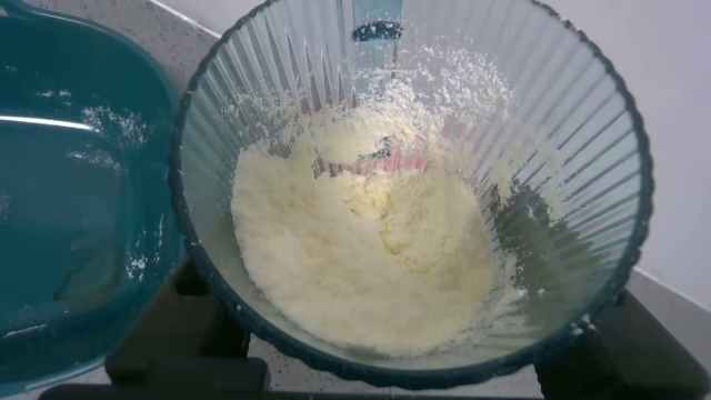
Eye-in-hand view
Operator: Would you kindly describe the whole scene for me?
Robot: A clear, ribbed container holding pale yellow powder fills the middle of the view, with some powder clinging to its inner walls. To its left is a teal container with white powdery marks, and both are on a speckled grey surface beside a pale wall. Dark gripper parts are visible near the bottom.
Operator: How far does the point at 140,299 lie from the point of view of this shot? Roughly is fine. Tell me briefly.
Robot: Roughly 0.25 metres from the viewpoint.
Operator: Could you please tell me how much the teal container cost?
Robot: The photo can't show that.
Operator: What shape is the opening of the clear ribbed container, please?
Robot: Its opening is round, with a slightly wavy edge.
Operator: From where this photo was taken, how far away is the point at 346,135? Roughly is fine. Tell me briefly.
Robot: Roughly 0.12 metres.
